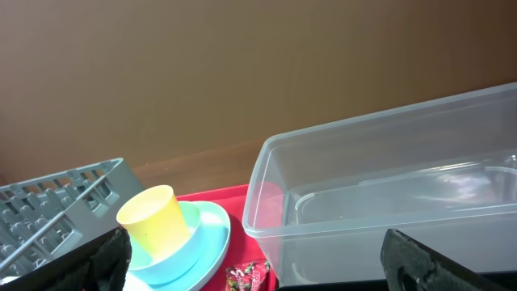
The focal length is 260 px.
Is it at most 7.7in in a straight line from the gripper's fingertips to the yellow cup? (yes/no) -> no
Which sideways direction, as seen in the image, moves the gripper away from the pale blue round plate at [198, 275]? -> right
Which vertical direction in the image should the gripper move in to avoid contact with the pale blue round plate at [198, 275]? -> up
